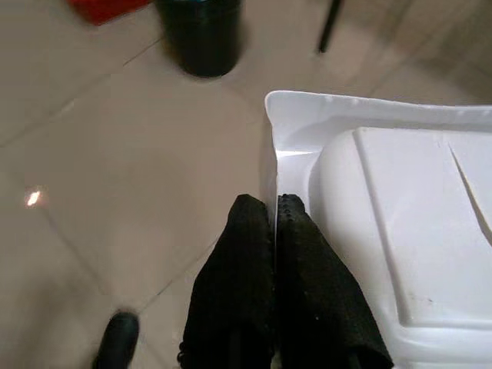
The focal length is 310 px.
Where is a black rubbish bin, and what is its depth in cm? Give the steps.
Location: (201, 27)
Edges: (167, 38), (238, 38)
Size in the image = 238 - 167 = 71 px
Physical size ≈ 18.7 cm
Distance = focal length · physical size / size in the image = 310 · 18.7 / 71 = 81.6 cm
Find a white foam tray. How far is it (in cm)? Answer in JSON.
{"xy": [392, 177], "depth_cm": 10.6}
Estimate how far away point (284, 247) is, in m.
0.070
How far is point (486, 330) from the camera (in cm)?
7.8
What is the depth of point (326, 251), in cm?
6.8
